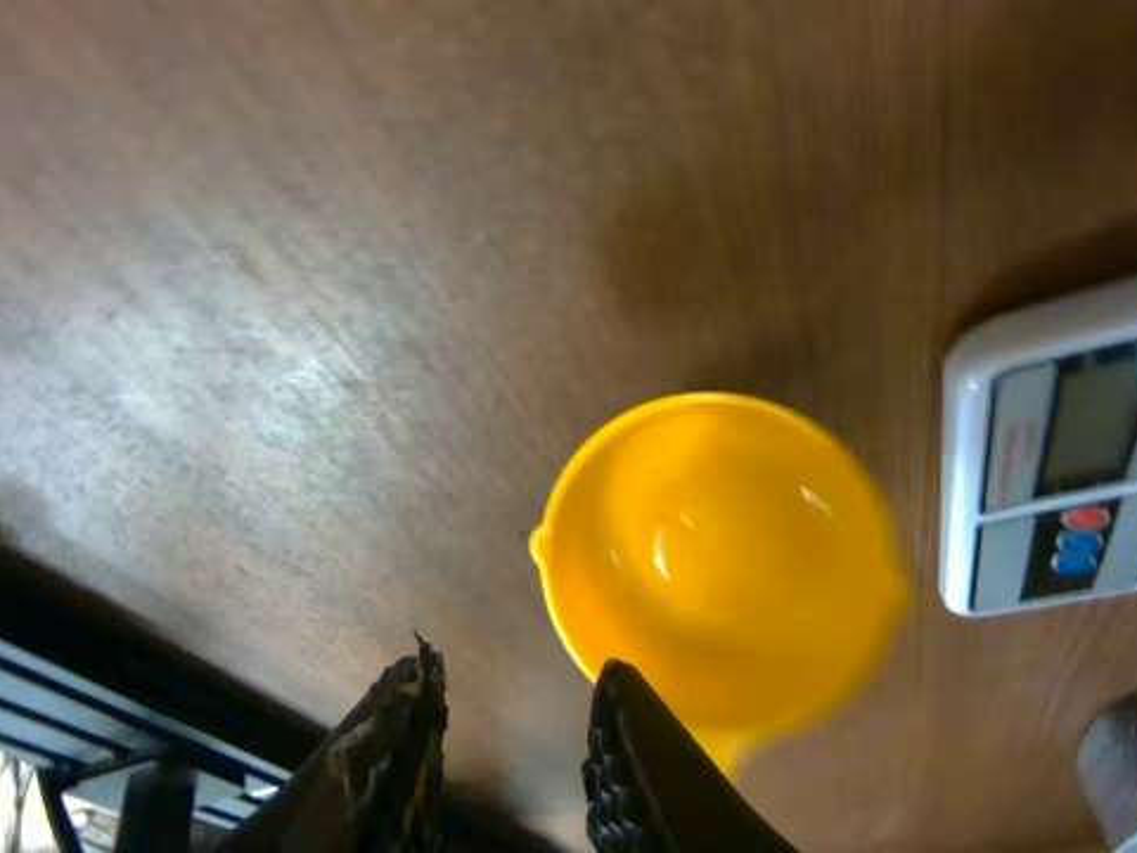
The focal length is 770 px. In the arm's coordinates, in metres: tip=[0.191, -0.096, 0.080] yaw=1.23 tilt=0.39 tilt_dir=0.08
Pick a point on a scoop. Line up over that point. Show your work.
Scoop: pixel (714, 541)
Spot straight below the gripper: (452, 258)
Error right in the image ≈ 0.048 m
Error up in the image ≈ -0.040 m
Image right, in the arm's axes = (cos(yaw), sin(yaw)) = (cos(1.23), sin(1.23)) = (0.334, 0.942)
Image up, in the arm's axes = (-sin(yaw), cos(yaw)) = (-0.942, 0.334)
Move = error right × image right + error up × image up = 0.048 × (0.334, 0.942) + (-0.040) × (-0.942, 0.334) = (0.054, 0.032) m
New position = tip + move = (0.191, -0.096) + (0.054, 0.032) = (0.245, -0.064) m
Length of the move = √(0.054² + 0.032²) = 0.063 m
Lined up before moving (within 0.02 m)? 0.063 ≥ 0.02, so no
